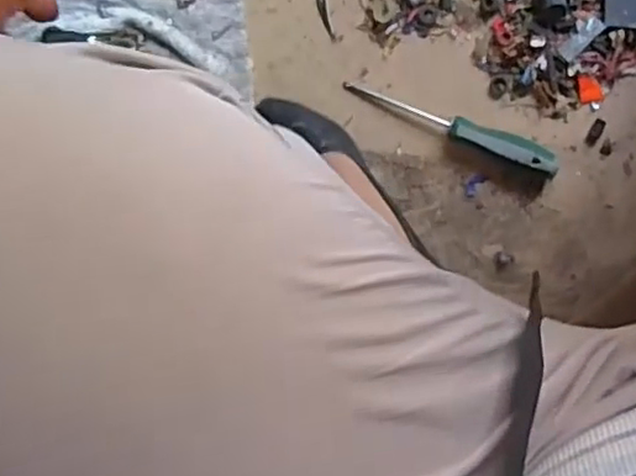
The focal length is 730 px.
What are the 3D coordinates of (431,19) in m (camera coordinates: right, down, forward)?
(0.097, -0.185, 0.594)

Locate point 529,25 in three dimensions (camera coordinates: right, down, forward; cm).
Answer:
(17.3, -17.4, 56.4)

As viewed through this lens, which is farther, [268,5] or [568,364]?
[268,5]

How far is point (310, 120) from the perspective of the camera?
0.62 metres

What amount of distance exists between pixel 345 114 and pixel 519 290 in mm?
215

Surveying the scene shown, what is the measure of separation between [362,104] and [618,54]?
0.718 ft

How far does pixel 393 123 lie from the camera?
2.036ft

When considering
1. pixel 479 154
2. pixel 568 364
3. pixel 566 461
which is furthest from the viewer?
pixel 479 154

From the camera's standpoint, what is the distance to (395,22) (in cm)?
59.9

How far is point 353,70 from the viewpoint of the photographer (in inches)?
24.40

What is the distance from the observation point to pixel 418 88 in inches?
24.20

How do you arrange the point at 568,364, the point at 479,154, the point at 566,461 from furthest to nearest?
1. the point at 479,154
2. the point at 568,364
3. the point at 566,461

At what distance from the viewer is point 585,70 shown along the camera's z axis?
1.859 feet

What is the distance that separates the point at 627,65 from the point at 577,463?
39.6 cm

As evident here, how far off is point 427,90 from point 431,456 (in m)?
0.39

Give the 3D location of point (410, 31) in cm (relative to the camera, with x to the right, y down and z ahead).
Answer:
(8.0, -17.6, 60.1)

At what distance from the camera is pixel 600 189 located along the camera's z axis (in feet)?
1.94

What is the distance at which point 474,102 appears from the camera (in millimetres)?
606

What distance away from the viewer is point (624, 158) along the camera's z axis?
582 mm

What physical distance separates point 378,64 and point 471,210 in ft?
0.49

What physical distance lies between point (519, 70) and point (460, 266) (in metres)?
0.18

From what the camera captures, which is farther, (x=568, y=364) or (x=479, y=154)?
(x=479, y=154)
